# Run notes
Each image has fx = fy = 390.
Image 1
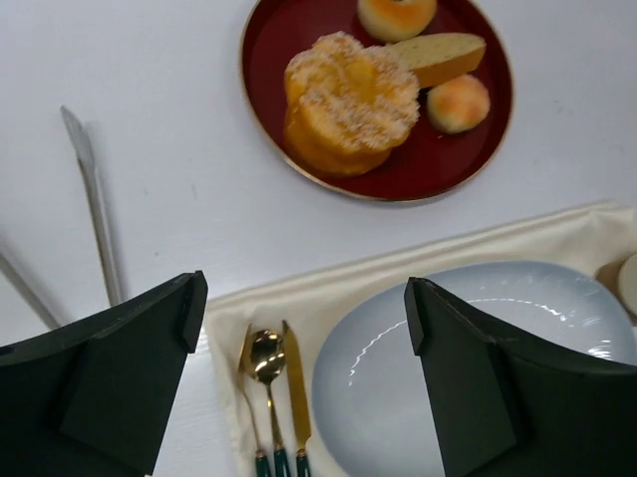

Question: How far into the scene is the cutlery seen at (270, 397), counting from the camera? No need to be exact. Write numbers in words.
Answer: Thirty-four centimetres

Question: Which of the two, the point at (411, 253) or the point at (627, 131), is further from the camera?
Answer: The point at (627, 131)

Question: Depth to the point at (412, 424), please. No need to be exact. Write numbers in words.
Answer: Thirty-five centimetres

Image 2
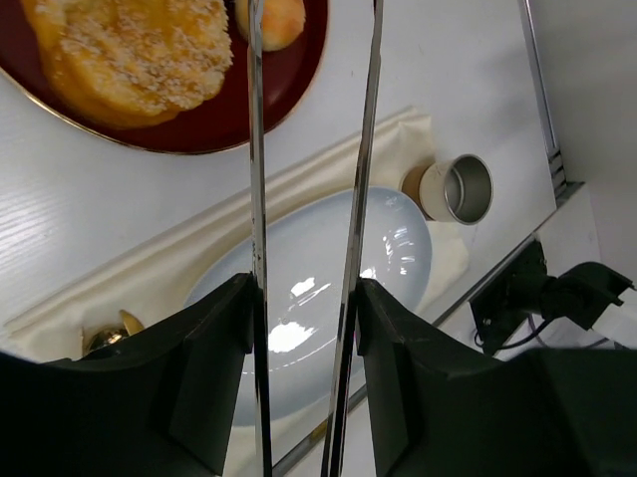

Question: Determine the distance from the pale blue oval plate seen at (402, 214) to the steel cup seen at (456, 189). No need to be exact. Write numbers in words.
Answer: Eight centimetres

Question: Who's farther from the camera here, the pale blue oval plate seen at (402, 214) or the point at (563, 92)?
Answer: The point at (563, 92)

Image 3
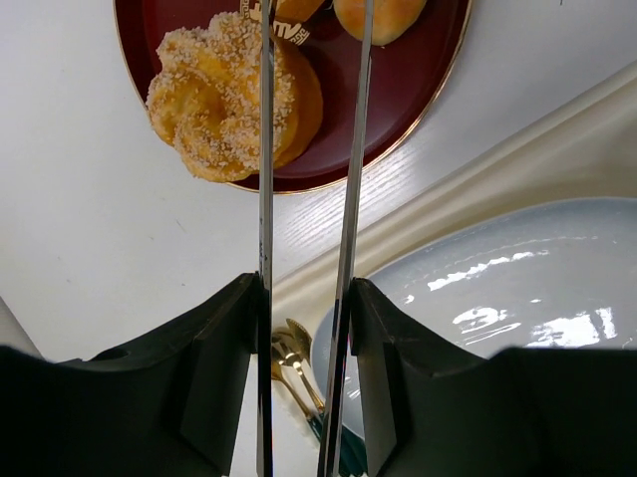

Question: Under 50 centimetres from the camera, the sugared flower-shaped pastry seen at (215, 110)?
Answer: Yep

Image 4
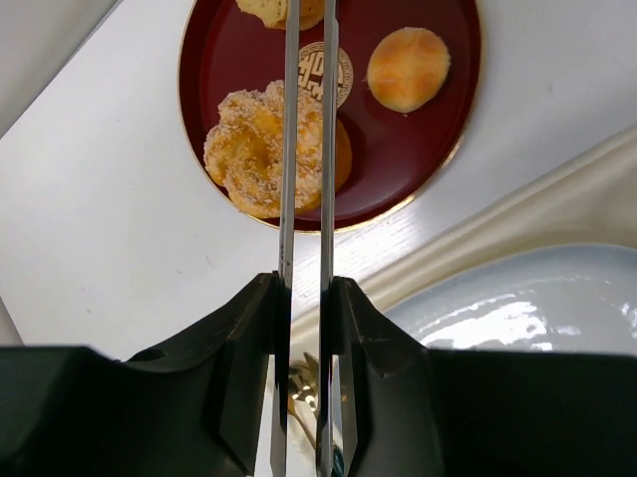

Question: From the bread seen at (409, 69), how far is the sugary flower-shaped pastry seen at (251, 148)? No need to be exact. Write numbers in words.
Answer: Fifteen centimetres

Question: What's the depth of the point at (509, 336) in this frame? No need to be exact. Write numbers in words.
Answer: Thirty-four centimetres

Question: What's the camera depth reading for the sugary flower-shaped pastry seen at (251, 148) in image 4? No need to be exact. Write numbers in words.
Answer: Thirty-five centimetres

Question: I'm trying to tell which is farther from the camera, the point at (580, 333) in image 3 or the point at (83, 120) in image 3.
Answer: The point at (83, 120) in image 3

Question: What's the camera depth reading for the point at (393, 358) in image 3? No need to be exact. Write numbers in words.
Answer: Seven centimetres

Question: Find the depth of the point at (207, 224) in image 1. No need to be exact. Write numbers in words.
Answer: Thirty-seven centimetres

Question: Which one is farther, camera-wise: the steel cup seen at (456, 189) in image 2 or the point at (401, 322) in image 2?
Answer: The steel cup seen at (456, 189) in image 2

